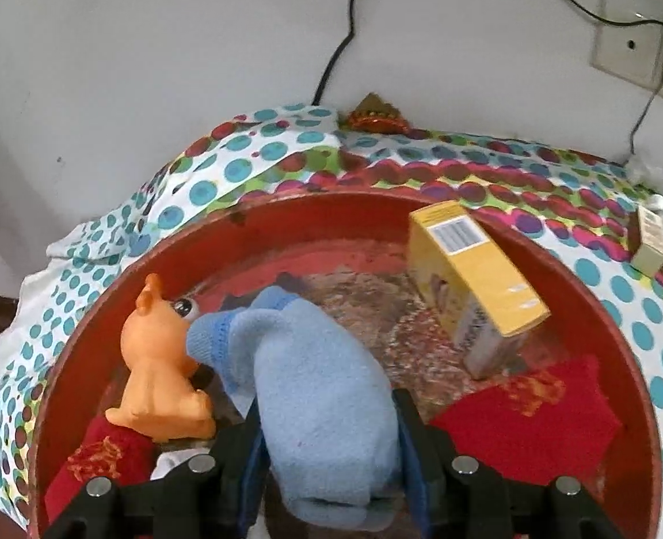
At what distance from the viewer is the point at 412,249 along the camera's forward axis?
20.1cm

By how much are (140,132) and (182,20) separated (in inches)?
6.91

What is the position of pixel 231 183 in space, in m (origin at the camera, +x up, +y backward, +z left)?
(0.072, -0.282, 0.083)

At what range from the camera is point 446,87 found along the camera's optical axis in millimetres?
320

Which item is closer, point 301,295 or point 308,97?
point 301,295

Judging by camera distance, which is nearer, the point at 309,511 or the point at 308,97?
the point at 309,511

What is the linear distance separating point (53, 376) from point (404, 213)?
236mm

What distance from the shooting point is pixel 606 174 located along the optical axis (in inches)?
11.97

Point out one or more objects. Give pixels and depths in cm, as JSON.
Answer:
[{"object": "yellow carton", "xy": [476, 279], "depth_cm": 15.5}, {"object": "light blue sock", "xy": [320, 394], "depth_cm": 9.1}, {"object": "orange toy animal", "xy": [159, 365], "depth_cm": 14.2}, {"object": "round red basin", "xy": [280, 219], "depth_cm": 22.8}]

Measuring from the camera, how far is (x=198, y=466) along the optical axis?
0.230ft

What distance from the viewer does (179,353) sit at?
151 mm

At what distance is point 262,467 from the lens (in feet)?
0.273

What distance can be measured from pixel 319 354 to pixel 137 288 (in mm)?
149

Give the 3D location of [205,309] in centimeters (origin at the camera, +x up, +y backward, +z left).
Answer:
(-2.5, -21.5, 8.1)

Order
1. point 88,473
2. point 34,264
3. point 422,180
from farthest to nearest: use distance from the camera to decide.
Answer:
point 34,264
point 422,180
point 88,473

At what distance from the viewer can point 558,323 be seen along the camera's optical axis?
6.96 inches

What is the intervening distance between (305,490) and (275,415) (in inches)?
0.89

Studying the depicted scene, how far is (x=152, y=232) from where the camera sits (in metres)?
0.268
